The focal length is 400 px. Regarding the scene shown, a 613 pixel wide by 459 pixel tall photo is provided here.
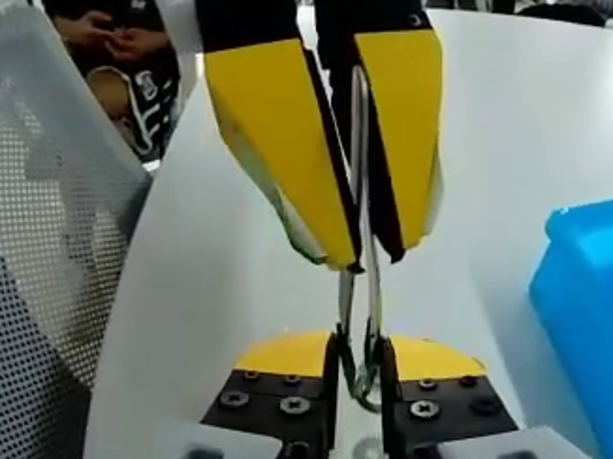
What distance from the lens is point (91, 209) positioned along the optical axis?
23.5cm

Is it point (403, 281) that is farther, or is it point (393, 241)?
point (403, 281)

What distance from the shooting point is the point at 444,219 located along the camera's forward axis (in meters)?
0.241

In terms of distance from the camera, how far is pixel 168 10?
7.9cm

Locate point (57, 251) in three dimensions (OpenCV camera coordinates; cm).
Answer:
(-14.8, 2.0, 20.4)

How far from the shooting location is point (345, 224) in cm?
7.2

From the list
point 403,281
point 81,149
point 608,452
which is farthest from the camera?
point 81,149

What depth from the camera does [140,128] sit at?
0.861 m

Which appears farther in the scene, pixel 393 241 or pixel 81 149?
pixel 81 149

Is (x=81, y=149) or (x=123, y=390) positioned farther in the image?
(x=81, y=149)

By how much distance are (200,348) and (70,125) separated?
6.49 inches

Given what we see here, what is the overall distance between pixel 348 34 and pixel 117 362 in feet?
0.593

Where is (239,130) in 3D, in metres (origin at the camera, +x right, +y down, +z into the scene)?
(-0.013, -0.018, 0.073)

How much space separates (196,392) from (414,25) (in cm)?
16.9

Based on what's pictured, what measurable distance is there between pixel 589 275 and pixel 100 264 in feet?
0.863

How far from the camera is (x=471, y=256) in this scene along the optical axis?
0.217 m

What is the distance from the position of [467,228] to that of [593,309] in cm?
10.7

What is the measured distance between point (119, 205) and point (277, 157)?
224 mm

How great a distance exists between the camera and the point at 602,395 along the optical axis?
0.419ft

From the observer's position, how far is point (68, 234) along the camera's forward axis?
0.215 m

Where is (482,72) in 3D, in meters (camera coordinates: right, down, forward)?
(0.207, -0.182, 0.411)

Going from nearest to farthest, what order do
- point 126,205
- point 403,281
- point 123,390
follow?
1. point 123,390
2. point 403,281
3. point 126,205

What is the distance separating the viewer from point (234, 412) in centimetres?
7.6
